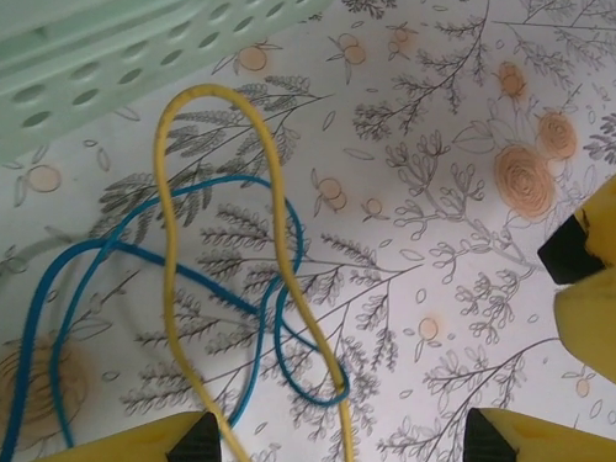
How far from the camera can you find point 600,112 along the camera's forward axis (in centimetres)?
27.1

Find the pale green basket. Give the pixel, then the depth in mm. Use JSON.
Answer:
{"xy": [120, 46], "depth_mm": 127}

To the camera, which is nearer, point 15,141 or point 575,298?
point 575,298

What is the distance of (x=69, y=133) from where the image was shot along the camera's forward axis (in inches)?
6.40

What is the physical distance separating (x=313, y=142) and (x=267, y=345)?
0.082 meters

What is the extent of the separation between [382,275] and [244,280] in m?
0.056

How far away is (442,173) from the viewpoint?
8.51 inches

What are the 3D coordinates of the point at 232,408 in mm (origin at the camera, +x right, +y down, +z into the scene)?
(-25, 59, 158)

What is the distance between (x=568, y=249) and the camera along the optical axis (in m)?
0.140

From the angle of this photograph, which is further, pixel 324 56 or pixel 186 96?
pixel 324 56

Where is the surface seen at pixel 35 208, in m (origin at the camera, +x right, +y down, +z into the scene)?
(-0.084, -0.007, 0.153)

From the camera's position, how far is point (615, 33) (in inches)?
11.70

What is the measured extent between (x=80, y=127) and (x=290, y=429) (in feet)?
0.405

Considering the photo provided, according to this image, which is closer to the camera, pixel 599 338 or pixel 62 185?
pixel 599 338

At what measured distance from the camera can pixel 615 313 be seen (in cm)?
9.0

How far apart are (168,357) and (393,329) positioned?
8.5 centimetres

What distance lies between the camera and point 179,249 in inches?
6.50

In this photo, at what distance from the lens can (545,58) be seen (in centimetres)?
26.4
